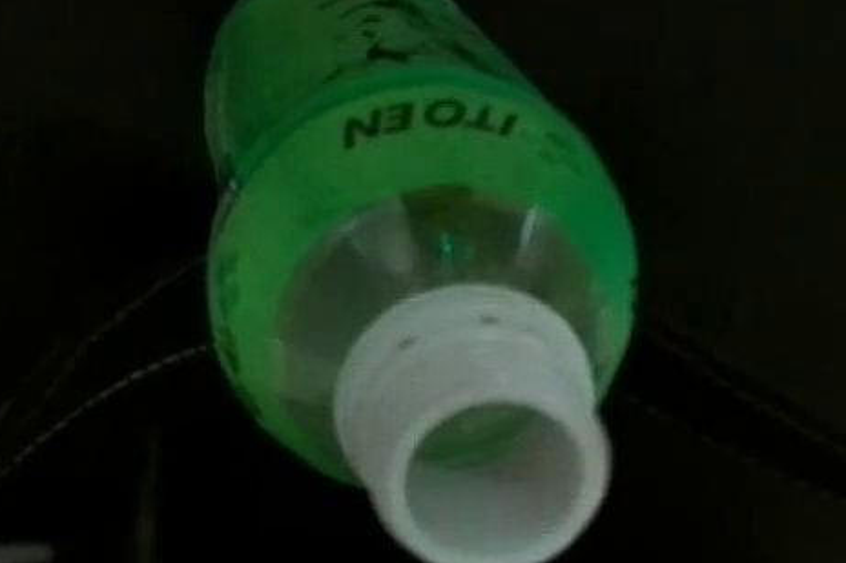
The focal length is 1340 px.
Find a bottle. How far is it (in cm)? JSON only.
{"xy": [423, 250], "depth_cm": 17.7}
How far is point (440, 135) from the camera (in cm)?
18.6
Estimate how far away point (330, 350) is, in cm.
17.8
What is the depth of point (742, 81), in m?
0.344
